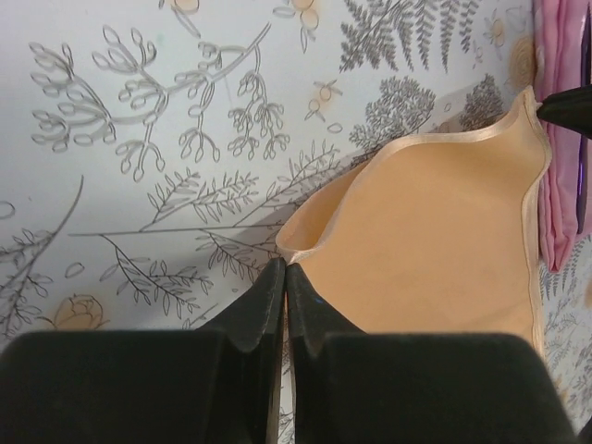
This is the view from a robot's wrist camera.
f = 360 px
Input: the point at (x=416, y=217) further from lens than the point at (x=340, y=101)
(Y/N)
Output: Y
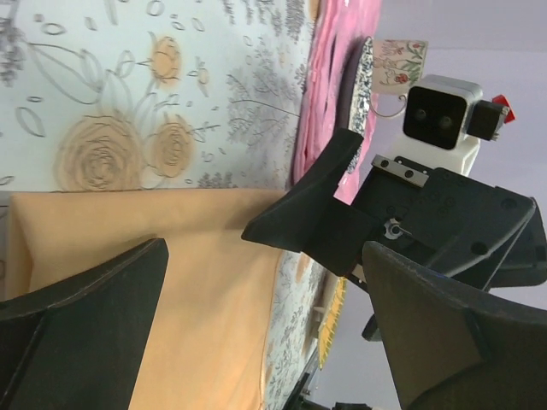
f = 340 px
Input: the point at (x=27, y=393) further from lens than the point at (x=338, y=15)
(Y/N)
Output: N
